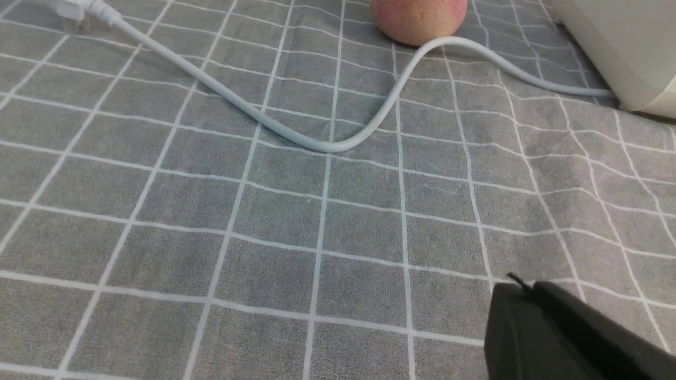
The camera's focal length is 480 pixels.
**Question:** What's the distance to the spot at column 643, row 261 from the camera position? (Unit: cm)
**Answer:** 29.4 centimeters.

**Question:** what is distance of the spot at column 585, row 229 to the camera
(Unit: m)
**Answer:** 0.296 meters.

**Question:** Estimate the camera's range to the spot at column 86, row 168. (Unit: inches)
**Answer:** 9.5 inches.

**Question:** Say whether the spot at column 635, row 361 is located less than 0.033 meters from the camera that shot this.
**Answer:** No.

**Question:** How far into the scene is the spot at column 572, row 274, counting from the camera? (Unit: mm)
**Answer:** 264 millimeters.

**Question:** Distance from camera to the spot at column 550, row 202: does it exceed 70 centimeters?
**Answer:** No.

